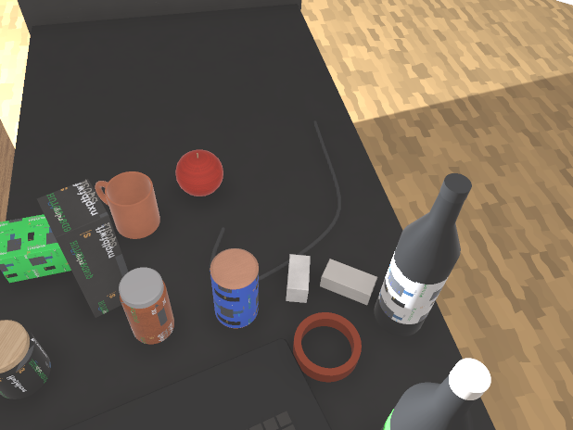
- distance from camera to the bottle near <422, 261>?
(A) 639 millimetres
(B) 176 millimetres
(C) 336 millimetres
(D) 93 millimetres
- (A)
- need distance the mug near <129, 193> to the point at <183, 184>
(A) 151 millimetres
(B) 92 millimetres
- (B)
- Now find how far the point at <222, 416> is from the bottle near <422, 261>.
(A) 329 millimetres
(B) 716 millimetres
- (A)
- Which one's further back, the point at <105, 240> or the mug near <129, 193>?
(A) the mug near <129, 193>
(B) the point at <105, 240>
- (A)
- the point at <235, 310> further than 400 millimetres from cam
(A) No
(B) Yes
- (B)
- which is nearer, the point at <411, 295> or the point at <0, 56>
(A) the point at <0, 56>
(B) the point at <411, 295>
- (B)
